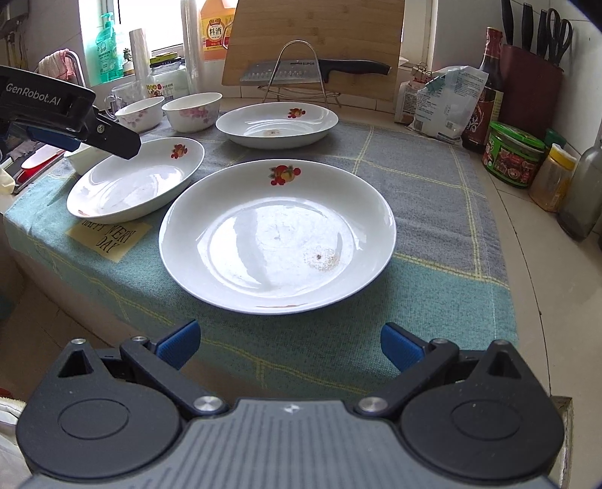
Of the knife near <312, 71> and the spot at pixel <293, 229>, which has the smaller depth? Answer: The spot at pixel <293, 229>
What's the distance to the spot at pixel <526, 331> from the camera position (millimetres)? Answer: 164 millimetres
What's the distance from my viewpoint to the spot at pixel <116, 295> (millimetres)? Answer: 211 millimetres
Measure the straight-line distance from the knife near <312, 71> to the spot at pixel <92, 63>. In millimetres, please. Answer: 880 millimetres
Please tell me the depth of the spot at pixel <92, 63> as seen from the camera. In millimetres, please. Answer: 643 millimetres
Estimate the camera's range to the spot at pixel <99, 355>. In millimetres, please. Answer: 73 millimetres
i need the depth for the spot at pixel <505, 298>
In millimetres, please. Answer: 183 millimetres
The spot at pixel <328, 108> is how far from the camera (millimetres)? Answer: 528 millimetres
